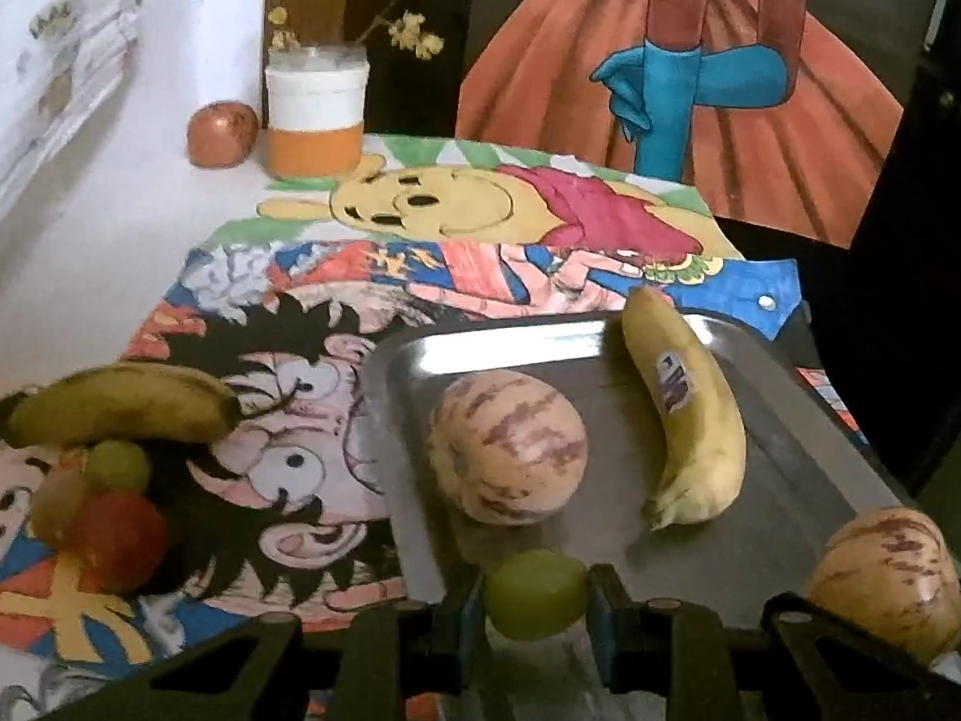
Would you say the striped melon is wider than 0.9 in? Yes.
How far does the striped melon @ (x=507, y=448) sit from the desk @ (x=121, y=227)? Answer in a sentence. The striped melon lies at a distance from the desk of about 14.3 in.
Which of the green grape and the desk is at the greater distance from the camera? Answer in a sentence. Comparing the green grape with the desk, the object at greater depth is the desk.
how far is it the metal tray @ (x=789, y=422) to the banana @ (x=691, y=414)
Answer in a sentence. The Euclidean distance from the metal tray to the banana measures 3.1 in.
